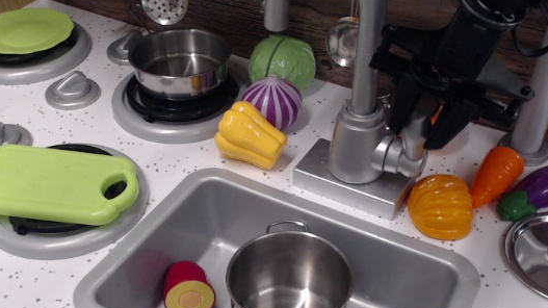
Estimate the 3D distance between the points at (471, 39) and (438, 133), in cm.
7.6
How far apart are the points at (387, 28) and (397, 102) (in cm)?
4.8
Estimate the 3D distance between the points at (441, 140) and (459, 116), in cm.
2.6
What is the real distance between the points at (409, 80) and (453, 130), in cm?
4.7
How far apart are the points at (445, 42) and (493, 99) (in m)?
0.059
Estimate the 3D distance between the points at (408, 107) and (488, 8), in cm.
8.5
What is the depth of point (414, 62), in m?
0.405
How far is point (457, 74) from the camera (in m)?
0.390
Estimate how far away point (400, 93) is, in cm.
41.5
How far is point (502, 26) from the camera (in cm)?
35.2
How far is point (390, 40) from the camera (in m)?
0.398
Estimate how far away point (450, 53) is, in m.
0.384
